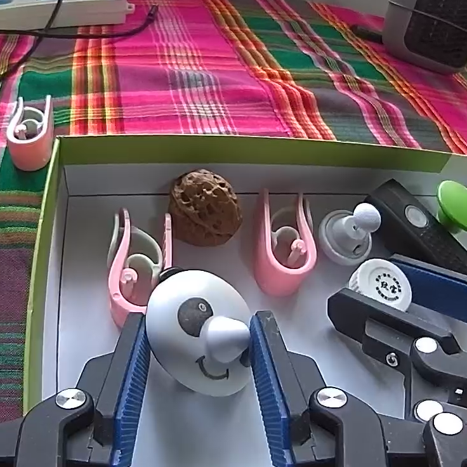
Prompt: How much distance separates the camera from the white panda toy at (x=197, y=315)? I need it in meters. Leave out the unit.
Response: 0.114

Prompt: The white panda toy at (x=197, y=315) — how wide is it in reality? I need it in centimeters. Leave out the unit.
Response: 3.0

